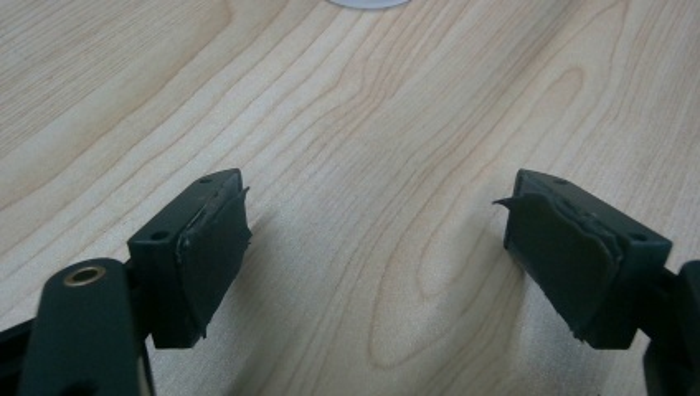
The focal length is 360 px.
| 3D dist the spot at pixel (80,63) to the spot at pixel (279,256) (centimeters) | 10.9 |
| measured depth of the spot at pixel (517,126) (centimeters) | 12.0 |
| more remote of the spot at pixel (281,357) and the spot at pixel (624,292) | spot at pixel (281,357) |
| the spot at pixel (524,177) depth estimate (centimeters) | 8.6 |
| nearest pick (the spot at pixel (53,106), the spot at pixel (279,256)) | spot at pixel (279,256) |
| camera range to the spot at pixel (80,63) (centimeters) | 13.3 |
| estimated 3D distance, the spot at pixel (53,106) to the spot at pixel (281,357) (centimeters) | 11.8 |
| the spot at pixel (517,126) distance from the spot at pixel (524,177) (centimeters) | 4.2 |
